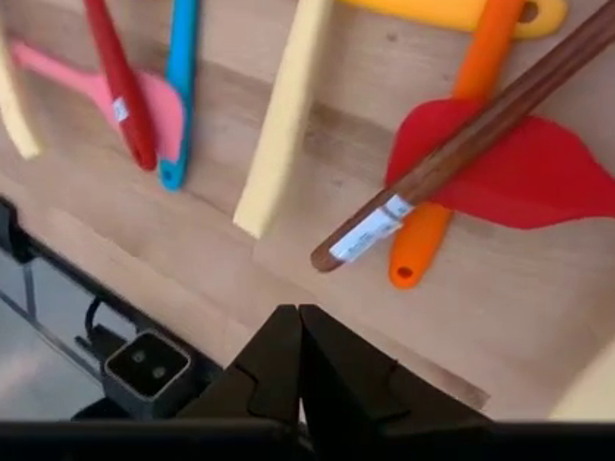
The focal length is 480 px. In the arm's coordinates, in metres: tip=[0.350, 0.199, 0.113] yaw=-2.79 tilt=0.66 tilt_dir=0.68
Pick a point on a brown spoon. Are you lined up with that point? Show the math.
Brown spoon: pixel (398, 203)
Where the gripper would land if lowered vertically: (423, 194)
Error right in the image ≈ -0.007 m
Error up in the image ≈ -0.005 m
Image right, in the arm's axes = (cos(yaw), sin(yaw)) = (cos(-2.79), sin(-2.79)) = (-0.939, -0.344)
Image up, in the arm's axes = (-sin(yaw), cos(yaw)) = (0.344, -0.939)
Move = error right × image right + error up × image up = -0.007 × (-0.939, -0.344) + (-0.005) × (0.344, -0.939) = (0.005, 0.007) m
Target = tip + move = (0.350, 0.199) + (0.005, 0.007) = (0.355, 0.206) m
Length of the move = √(0.005² + 0.007²) = 0.009 m
Lined up (within 0.02 m)? 0.009 < 0.02, so yes
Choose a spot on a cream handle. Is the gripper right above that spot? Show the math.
Cream handle: pixel (291, 102)
Where the gripper would land if lowered vertically: (423, 194)
Error right in the image ≈ -0.057 m
Error up in the image ≈ 0.022 m
Image right, in the arm's axes = (cos(yaw), sin(yaw)) = (cos(-2.79), sin(-2.79)) = (-0.939, -0.344)
Image up, in the arm's axes = (-sin(yaw), cos(yaw)) = (0.344, -0.939)
Move = error right × image right + error up × image up = -0.057 × (-0.939, -0.344) + 0.022 × (0.344, -0.939) = (0.061, -0.001) m
Target = tip + move = (0.350, 0.199) + (0.061, -0.001) = (0.411, 0.198) m
Length of the move = √(0.061² + (-0.001)²) = 0.061 m
Lined up (within 0.02 m)? 0.061 ≥ 0.02, so no
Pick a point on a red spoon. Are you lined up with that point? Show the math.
Red spoon: pixel (535, 185)
Where the gripper would land if lowered vertically: (423, 194)
Error right in the image ≈ 0.032 m
Error up in the image ≈ 0.008 m
Image right, in the arm's axes = (cos(yaw), sin(yaw)) = (cos(-2.79), sin(-2.79)) = (-0.939, -0.344)
Image up, in the arm's axes = (-sin(yaw), cos(yaw)) = (0.344, -0.939)
Move = error right × image right + error up × image up = 0.032 × (-0.939, -0.344) + 0.008 × (0.344, -0.939) = (-0.027, -0.019) m
Target = tip + move = (0.350, 0.199) + (-0.027, -0.019) = (0.323, 0.180) m
Length of the move = √((-0.027)² + (-0.019)²) = 0.033 m
Lined up (within 0.02 m)? 0.033 ≥ 0.02, so no
